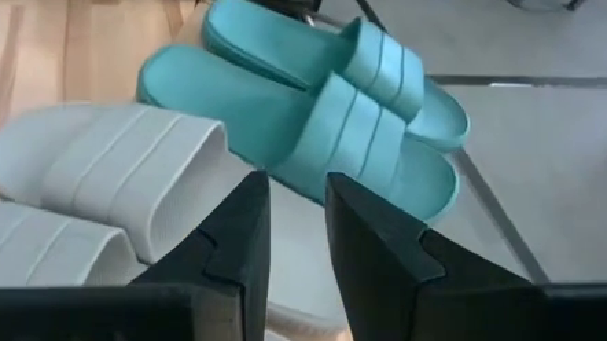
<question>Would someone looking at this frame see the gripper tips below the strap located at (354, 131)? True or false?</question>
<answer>True.</answer>
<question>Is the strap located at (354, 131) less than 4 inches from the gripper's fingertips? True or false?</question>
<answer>false</answer>
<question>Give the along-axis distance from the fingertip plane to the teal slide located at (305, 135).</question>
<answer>Around 19.2 centimeters to go.</answer>
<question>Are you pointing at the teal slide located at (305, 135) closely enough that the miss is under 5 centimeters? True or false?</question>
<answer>false</answer>
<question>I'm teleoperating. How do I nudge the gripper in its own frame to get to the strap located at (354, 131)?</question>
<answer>The gripper should go 5.3 centimeters to the right, 7.0 centimeters down and 20.0 centimeters forward.</answer>
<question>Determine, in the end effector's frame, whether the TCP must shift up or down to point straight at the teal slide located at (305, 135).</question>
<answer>Move the gripper down.</answer>
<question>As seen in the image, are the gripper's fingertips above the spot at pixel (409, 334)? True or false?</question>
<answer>True.</answer>
